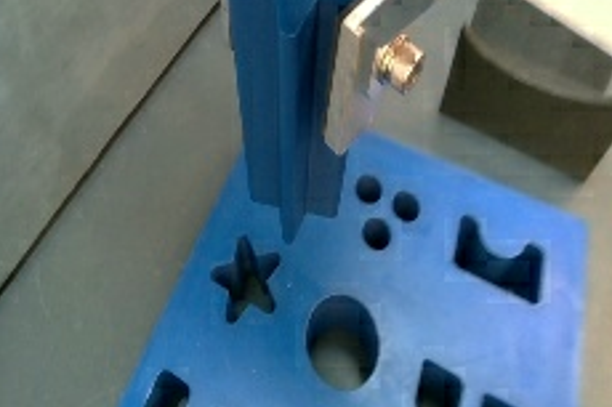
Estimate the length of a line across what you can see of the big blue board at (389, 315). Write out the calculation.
Real size ≈ 24.9 cm
Edge pixels: (163, 315), (581, 315)
Size in pixels = 581 - 163 = 418 px
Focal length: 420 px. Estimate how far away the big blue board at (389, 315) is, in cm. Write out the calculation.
Depth = focal length × real size / size in pixels = 420 × 24.9 / 418 = 25.0 cm
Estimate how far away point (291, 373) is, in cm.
24.0
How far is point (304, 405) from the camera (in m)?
0.232
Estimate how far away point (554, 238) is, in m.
0.262
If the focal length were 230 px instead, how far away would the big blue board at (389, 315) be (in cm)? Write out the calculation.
Depth = focal length × real size / size in pixels = 230 × 24.9 / 418 = 13.7 cm
